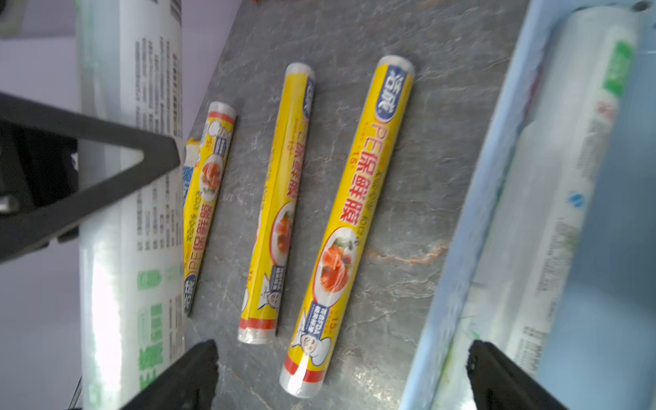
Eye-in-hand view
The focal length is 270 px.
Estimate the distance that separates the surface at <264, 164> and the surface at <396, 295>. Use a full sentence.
The Euclidean distance from the surface at <264, 164> to the surface at <396, 295> measures 24.2 centimeters.

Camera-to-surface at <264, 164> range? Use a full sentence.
The surface at <264, 164> has a depth from the camera of 38.1 centimeters.

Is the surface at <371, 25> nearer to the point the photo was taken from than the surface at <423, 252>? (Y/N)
N

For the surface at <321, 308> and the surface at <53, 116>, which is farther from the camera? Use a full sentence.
Of the surface at <321, 308> and the surface at <53, 116>, the more remote from the camera is the surface at <321, 308>.

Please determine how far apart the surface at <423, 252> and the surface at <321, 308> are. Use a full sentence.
The real-world distance between the surface at <423, 252> and the surface at <321, 308> is approximately 10.1 centimeters.

